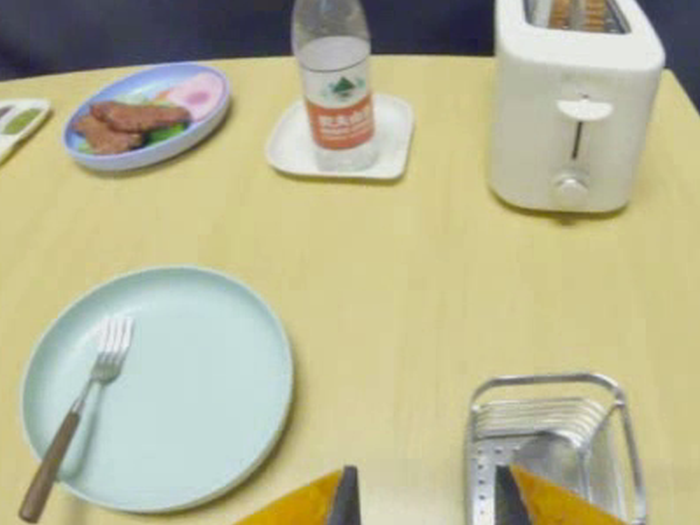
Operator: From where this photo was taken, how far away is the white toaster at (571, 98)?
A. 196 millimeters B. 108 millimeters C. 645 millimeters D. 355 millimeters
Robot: D.
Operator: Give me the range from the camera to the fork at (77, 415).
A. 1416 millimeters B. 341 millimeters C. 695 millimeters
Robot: B.
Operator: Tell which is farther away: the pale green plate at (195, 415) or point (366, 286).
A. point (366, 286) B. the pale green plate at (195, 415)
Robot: A.
